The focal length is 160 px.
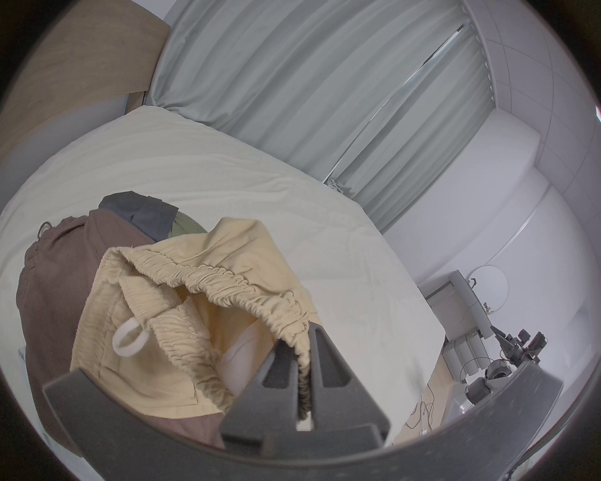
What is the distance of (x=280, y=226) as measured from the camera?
1.658ft

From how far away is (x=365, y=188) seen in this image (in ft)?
5.170

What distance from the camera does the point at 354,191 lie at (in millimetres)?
1561

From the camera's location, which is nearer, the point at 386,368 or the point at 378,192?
the point at 386,368

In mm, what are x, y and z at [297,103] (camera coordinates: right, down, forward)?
(-18, -879, 850)

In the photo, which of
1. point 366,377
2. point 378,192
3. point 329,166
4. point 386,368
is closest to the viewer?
point 366,377

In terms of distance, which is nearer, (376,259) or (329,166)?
(376,259)

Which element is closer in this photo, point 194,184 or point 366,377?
point 366,377

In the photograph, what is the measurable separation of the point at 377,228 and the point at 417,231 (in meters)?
0.555

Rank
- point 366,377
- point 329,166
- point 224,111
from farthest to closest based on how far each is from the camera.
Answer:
point 329,166 > point 224,111 > point 366,377

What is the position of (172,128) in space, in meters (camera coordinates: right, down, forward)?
(-0.568, -0.499, 0.514)

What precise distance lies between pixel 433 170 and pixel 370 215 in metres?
1.001

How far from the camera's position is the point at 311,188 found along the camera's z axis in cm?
103.6

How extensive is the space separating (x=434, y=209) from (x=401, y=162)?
862mm

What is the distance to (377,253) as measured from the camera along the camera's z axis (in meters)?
0.937

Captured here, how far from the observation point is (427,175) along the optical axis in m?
1.565

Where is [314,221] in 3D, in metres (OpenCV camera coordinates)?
(0.059, -0.080, 0.677)

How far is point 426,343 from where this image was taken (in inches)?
22.10

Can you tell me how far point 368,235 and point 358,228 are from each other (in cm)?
12.2

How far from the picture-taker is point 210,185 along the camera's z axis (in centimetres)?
42.8

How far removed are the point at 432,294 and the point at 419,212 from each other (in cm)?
120.7

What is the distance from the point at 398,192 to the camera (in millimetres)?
1677

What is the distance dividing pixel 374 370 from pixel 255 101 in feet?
4.481
